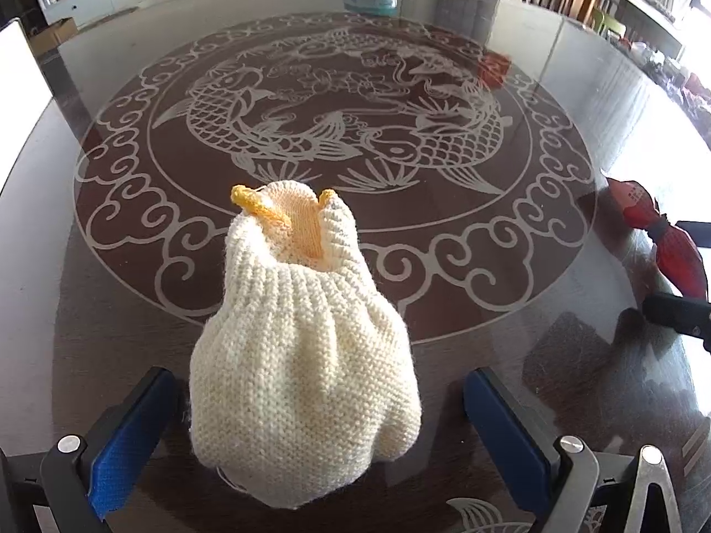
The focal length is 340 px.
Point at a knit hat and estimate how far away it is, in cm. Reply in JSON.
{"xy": [299, 360], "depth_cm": 7.7}
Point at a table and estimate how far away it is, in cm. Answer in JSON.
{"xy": [521, 72], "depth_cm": 22.7}
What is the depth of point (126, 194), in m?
0.154
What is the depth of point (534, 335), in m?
0.119
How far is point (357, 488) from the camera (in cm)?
9.4
